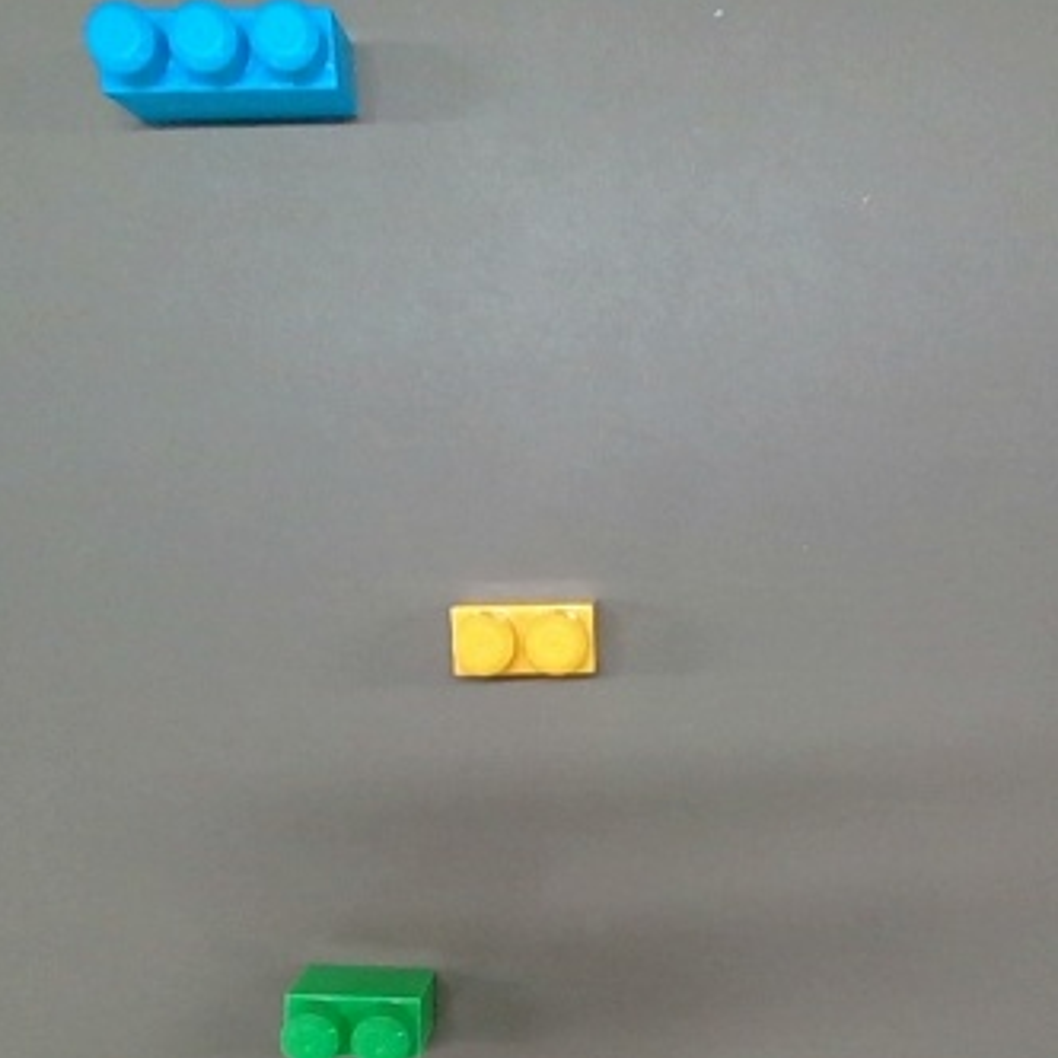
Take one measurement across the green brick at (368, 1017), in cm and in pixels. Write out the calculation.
Actual span: about 6.6 cm
Edges: (285, 1014), (432, 1020)
Span in the image = sqrt((432 - 285)^2 + (1020 - 1014)^2) = 147 px
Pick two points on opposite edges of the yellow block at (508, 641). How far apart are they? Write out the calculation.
Actual span: about 6.1 cm
Edges: (454, 643), (594, 639)
Span in the image = sqrt((594 - 454)^2 + (643 - 639)^2) = 140 px
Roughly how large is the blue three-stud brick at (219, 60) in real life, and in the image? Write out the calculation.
Actual span: about 10.0 cm
Edges: (94, 60), (352, 60)
Span in the image = 352 - 94 = 258 px
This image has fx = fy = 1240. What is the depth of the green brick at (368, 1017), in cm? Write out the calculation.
Depth = focal length * actual span / span in the image = 1240 * 6.6 / 147 = 55.7 cm
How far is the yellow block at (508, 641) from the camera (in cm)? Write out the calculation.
Depth = focal length * actual span / span in the image = 1240 * 6.1 / 140 = 54.0 cm
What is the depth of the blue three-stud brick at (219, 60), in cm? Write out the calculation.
Depth = focal length * actual span / span in the image = 1240 * 10.0 / 258 = 48.1 cm
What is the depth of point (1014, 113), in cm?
55.3
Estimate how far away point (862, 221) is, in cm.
55.8
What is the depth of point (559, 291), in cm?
55.7
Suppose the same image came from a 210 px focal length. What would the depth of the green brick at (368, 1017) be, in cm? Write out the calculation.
Depth = focal length * actual span / span in the image = 210 * 6.6 / 147 = 9.4 cm
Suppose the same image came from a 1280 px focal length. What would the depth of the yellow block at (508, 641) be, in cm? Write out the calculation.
Depth = focal length * actual span / span in the image = 1280 * 6.1 / 140 = 55.8 cm
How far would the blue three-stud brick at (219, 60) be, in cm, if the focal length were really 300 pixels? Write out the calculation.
Depth = focal length * actual span / span in the image = 300 * 10.0 / 258 = 11.6 cm
